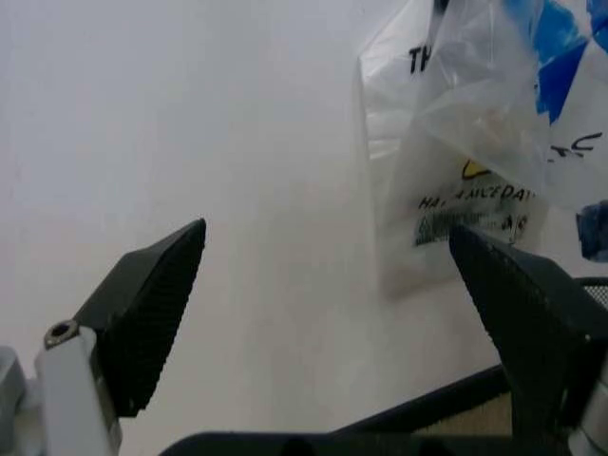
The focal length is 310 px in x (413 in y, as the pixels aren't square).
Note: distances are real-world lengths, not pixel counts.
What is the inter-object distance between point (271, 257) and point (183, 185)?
0.483 ft

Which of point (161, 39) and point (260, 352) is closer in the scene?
point (161, 39)

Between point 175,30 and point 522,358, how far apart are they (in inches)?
17.09

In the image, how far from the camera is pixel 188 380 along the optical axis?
1.600ft

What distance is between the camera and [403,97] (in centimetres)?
42.7

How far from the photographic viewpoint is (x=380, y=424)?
1.832 feet

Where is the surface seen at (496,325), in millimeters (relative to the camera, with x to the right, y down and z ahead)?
(61, 22, 96)

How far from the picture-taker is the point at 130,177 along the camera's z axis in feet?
1.358

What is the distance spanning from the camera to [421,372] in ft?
1.843

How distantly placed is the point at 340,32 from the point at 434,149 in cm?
18.4

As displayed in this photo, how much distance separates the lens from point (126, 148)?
1.334 feet

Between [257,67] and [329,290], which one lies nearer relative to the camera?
[257,67]

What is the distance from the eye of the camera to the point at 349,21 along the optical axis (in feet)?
1.387

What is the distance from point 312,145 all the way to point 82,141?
304mm

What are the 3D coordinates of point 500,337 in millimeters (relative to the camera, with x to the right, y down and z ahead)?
(61, 25, 95)

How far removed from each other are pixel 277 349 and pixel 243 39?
13.76 inches

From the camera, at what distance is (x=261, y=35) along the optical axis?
0.408 m

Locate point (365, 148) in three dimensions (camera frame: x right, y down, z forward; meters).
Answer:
(0.093, -0.090, 0.453)

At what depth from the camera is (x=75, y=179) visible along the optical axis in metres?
0.403

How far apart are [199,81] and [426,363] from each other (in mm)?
511

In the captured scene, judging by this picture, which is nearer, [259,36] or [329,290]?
[259,36]
